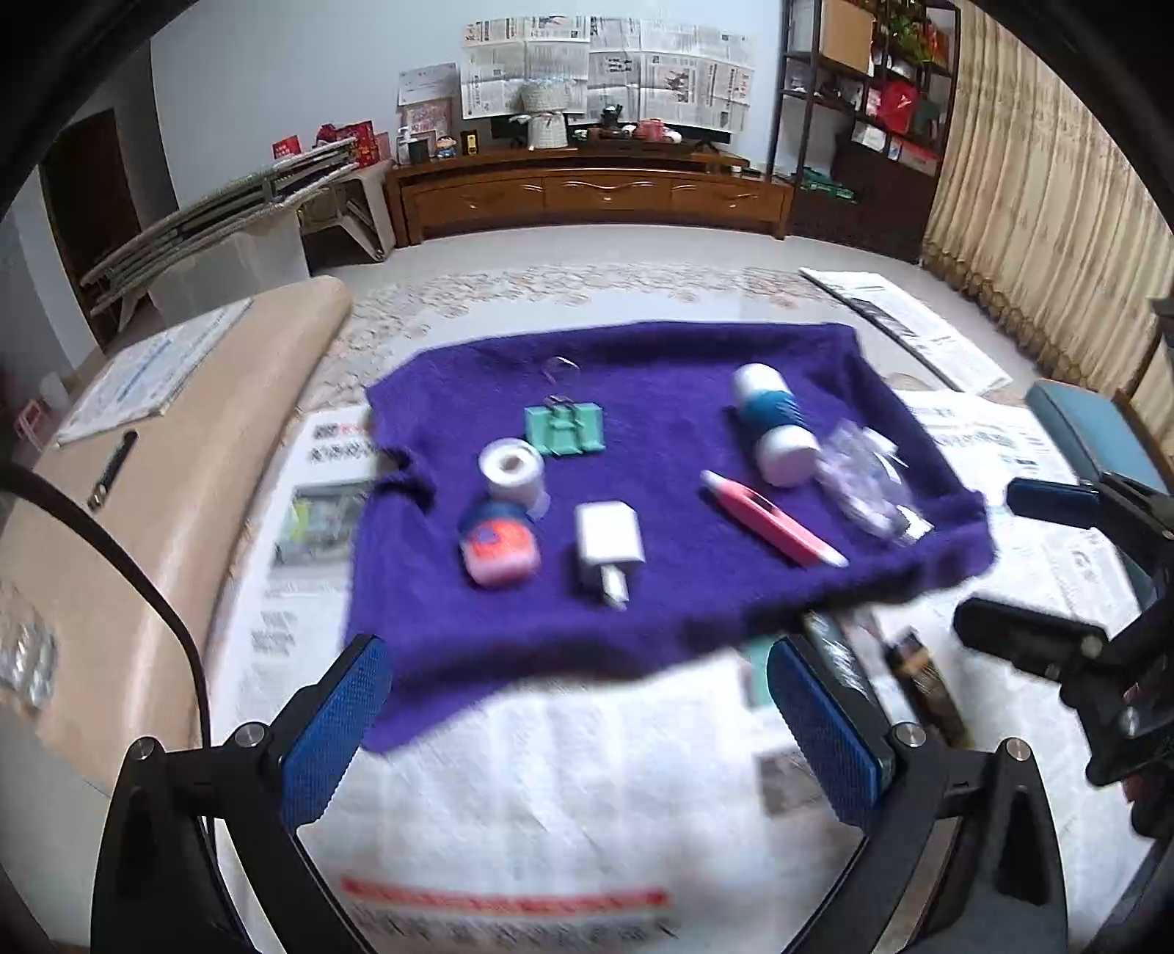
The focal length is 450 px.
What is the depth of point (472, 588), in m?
0.206
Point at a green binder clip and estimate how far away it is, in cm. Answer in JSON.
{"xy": [564, 428], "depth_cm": 25.7}
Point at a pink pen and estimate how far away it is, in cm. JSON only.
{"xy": [770, 529], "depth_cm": 21.6}
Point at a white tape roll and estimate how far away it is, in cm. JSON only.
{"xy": [511, 470], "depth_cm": 21.9}
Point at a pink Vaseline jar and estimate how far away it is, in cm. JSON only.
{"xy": [497, 547], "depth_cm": 20.3}
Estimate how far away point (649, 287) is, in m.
0.417
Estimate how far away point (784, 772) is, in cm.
15.7
